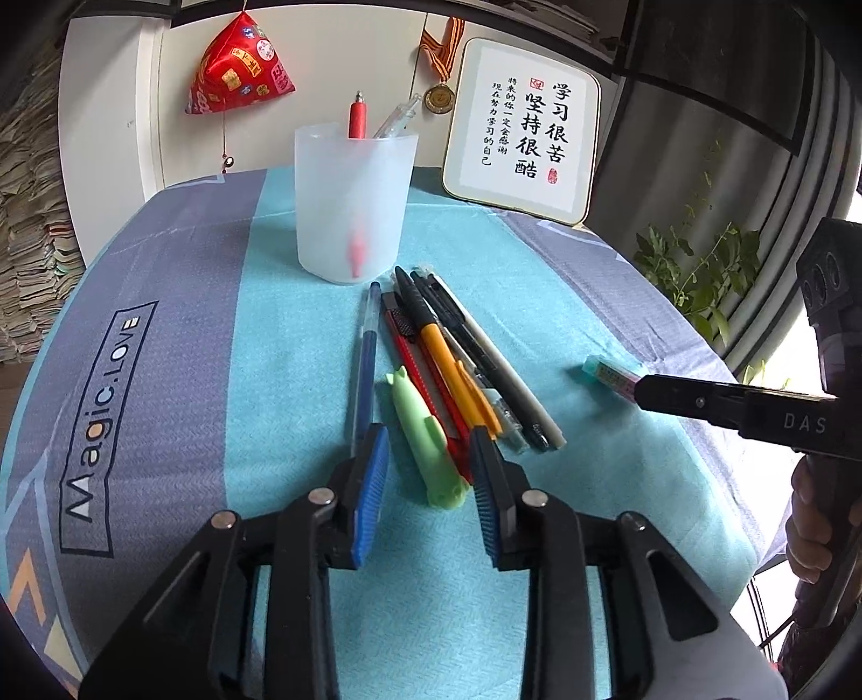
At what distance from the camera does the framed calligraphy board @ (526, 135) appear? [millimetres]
334 mm
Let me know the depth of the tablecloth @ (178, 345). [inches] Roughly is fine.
6 in
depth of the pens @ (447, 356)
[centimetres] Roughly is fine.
16 cm
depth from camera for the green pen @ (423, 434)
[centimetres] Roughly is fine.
13 cm
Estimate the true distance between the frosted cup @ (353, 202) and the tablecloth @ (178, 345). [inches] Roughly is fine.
5 in
